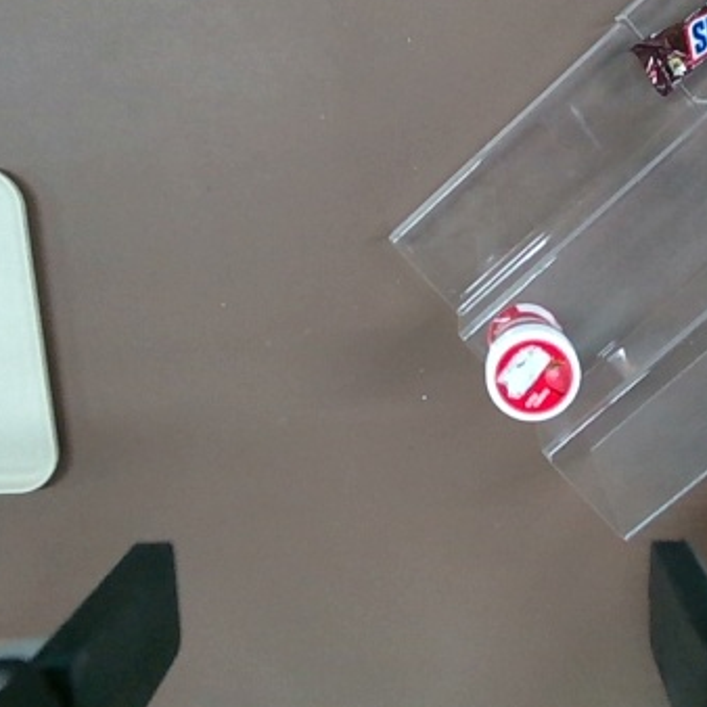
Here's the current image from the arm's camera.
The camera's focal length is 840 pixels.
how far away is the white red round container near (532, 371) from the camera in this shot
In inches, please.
about 17.5 in
